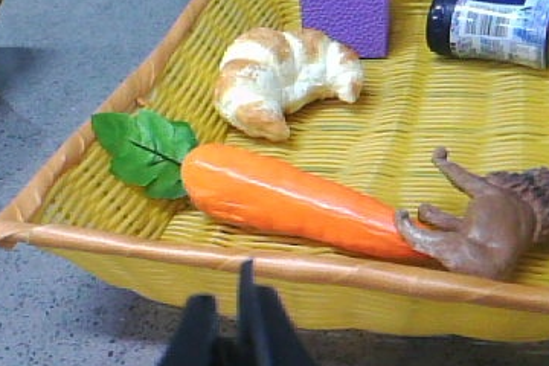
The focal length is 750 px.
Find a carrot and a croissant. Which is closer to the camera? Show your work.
Carrot: pixel (252, 191), depth ≈ 37.6 cm
Croissant: pixel (276, 70), depth ≈ 47.2 cm
Compare the depths: 37.6 < 47.2
Answer: carrot
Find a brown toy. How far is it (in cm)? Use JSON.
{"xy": [520, 211], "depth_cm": 33.4}
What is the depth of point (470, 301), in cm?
26.4
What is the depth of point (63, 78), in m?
0.62
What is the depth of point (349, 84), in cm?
47.9
